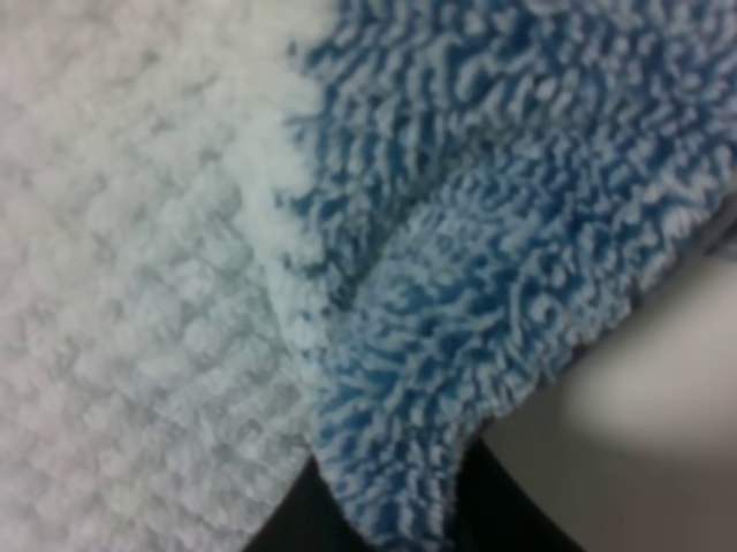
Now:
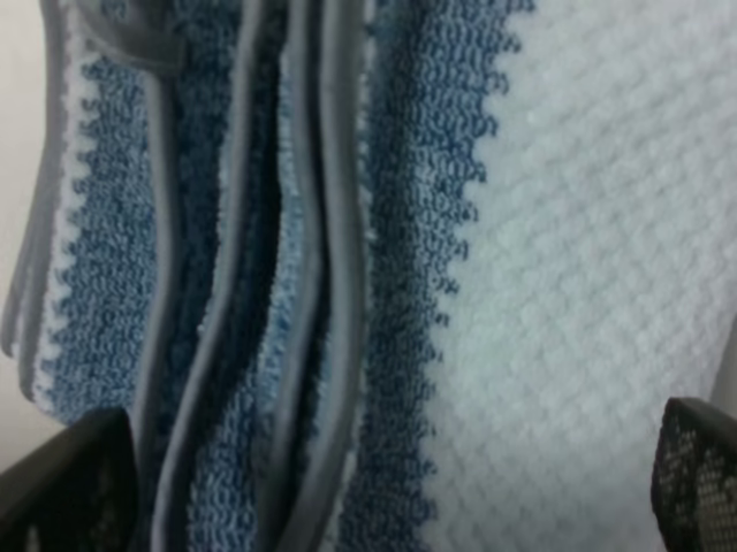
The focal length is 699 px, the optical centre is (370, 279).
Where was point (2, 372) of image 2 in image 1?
out of view
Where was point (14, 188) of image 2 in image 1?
out of view
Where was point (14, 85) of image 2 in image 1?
out of view
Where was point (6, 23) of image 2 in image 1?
out of view
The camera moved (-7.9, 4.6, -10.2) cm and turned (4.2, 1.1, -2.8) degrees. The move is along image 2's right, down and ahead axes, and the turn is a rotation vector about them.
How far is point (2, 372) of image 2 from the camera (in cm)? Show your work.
Match in image 1: out of view, so can't triangulate
Estimated depth: about 22.6 cm
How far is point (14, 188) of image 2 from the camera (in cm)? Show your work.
Match in image 1: out of view, so can't triangulate
Estimated depth: about 21.5 cm
